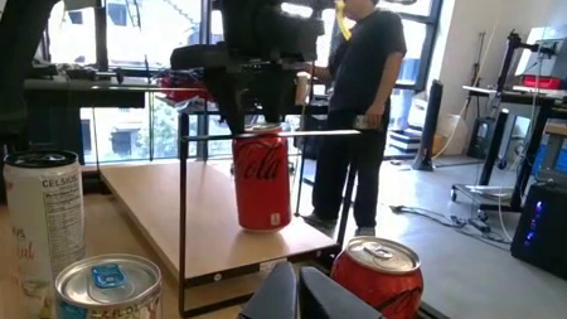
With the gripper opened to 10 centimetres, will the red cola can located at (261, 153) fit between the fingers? Yep.
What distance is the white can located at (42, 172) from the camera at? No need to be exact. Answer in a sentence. I'd estimate 31 centimetres.
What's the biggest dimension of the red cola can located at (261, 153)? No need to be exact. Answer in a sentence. It's 12 centimetres long.
